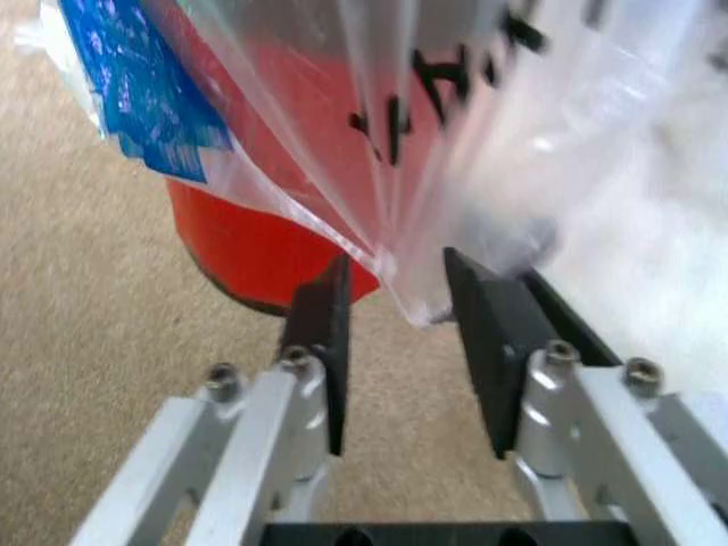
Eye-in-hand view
measured depth of the point at [451, 499]: 351mm
d(the point at [451, 499], the point at [32, 218]): 518mm
range the point at [105, 246] to the point at [21, 402]: 149mm
Distance (the point at [619, 152], the point at [362, 463]): 342mm
